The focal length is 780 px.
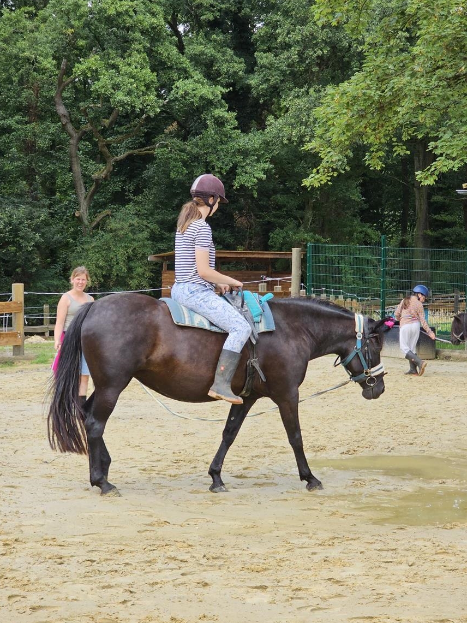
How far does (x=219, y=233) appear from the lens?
33803 mm

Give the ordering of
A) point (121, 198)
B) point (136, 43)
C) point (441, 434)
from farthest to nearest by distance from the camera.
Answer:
point (121, 198), point (136, 43), point (441, 434)

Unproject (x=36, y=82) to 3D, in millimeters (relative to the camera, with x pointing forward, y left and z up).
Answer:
(30559, 7729, 8975)

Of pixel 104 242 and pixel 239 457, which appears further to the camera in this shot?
pixel 104 242

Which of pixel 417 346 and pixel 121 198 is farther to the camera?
pixel 121 198

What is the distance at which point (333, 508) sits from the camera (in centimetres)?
582

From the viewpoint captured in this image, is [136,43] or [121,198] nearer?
[136,43]

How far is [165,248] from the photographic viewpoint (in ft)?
105

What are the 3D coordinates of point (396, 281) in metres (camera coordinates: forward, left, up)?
(20.78, -4.35, 0.80)

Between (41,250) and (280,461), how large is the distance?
24.7 m

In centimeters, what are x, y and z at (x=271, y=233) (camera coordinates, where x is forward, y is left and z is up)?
(3423, -167, 340)

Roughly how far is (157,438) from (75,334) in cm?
250

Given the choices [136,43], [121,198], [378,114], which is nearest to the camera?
[378,114]

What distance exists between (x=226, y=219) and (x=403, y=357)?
19.7 meters

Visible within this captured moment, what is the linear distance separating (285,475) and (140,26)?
25450mm

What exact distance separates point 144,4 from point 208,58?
3.23 metres

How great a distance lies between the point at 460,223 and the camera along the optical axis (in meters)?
36.8

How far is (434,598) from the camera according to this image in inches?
156

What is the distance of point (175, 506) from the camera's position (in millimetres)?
5784

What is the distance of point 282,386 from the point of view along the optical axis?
6.41m

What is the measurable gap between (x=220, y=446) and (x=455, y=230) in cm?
3225

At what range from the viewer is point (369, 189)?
1588 inches

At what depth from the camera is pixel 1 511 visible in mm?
5490
